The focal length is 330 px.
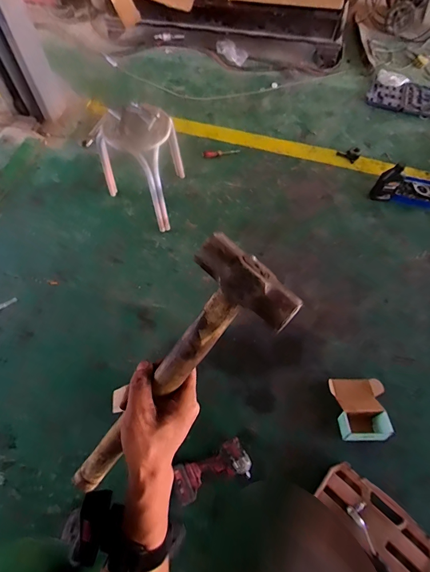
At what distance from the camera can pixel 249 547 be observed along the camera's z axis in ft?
3.719

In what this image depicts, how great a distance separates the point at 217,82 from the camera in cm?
215.2

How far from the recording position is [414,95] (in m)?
2.004

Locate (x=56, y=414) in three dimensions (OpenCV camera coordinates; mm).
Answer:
(-598, 488, 1255)

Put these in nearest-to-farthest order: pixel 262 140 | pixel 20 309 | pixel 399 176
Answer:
pixel 20 309 → pixel 399 176 → pixel 262 140

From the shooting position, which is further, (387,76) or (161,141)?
(387,76)

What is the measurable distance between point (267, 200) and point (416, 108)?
112.8 cm

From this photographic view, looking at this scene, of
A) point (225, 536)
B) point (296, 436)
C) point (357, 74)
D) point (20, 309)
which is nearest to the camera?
point (225, 536)

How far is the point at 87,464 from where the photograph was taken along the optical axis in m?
0.436

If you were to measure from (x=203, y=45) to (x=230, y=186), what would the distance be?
1.242m

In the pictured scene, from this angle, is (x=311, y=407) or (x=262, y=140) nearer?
(x=311, y=407)

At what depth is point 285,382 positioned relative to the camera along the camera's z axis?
1.359 m

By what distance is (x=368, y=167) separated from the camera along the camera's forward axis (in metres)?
1.759

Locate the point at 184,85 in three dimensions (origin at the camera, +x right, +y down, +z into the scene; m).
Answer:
(-0.192, -1.284, 2.125)

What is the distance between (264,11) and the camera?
6.620ft

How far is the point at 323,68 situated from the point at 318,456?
2273 millimetres

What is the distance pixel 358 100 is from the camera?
2023 mm

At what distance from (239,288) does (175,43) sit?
2629mm

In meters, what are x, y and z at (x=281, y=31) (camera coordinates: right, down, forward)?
(0.416, -1.594, 2.072)

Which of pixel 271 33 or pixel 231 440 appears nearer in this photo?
pixel 231 440

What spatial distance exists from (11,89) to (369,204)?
202.2 cm

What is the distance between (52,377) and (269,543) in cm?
97.6

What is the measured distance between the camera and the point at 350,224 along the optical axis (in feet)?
5.428
